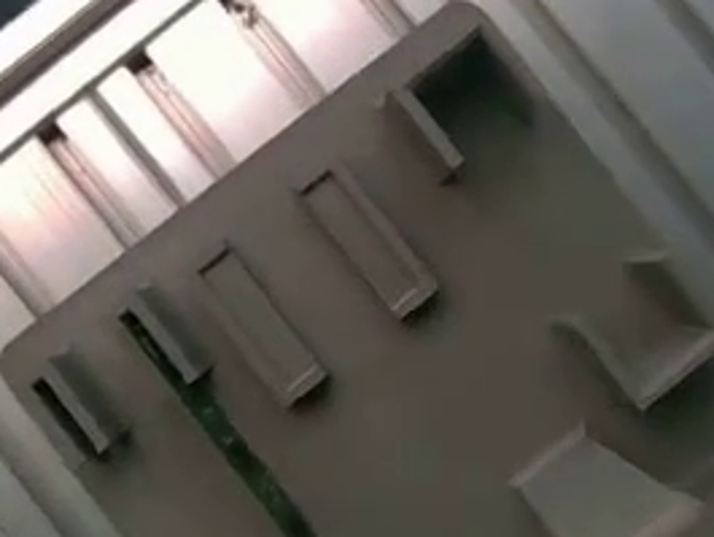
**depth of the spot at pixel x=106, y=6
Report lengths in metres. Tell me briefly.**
About 0.375 metres.

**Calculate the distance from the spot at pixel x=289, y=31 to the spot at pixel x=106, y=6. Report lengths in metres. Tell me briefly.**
Straight line: 0.066 metres.

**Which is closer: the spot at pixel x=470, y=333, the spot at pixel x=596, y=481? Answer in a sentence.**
The nearer one is the spot at pixel x=596, y=481.

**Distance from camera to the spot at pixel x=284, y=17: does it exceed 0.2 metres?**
yes

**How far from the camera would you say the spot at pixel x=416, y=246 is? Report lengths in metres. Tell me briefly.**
0.363 metres from the camera.

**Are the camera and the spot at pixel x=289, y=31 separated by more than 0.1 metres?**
yes

